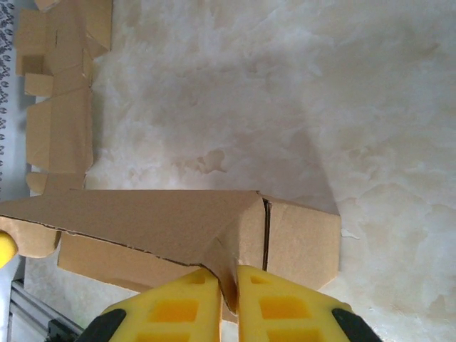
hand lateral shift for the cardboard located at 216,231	left by 5 mm
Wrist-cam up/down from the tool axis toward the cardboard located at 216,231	up
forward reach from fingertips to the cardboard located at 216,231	7 mm
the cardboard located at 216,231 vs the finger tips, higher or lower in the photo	higher
